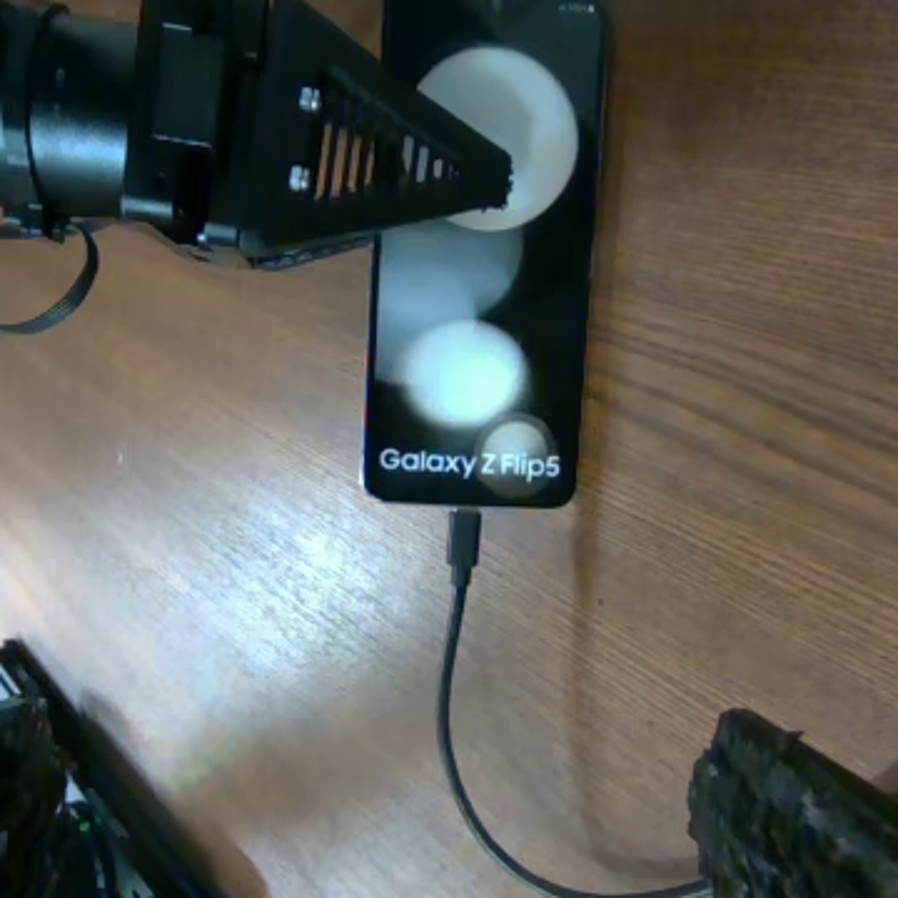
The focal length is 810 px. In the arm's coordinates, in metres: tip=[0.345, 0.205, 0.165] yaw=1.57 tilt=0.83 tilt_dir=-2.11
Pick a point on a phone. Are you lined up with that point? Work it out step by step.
Phone: pixel (485, 273)
Spot straight below the gripper: (821, 558)
Offset right in the image ~ -0.095 m
Offset up in the image ~ 0.085 m
Image right, in the arm's axes = (cos(yaw), sin(yaw)) = (cos(1.57), sin(1.57)) = (0.001, 1.000)
Image up, in the arm's axes = (-sin(yaw), cos(yaw)) = (-1.000, 0.001)
Move = offset right * image right + offset up * image up = -0.095 * (0.001, 1.000) + 0.085 * (-1.000, 0.001) = (-0.085, -0.095) m
New position = tip + move = (0.345, 0.205) + (-0.085, -0.095) = (0.260, 0.110) m
Length of the move = sqrt((-0.085)**2 + (-0.095)**2) = 0.127 m
Lined up (within 0.02 m)? 0.127 >= 0.02, so no
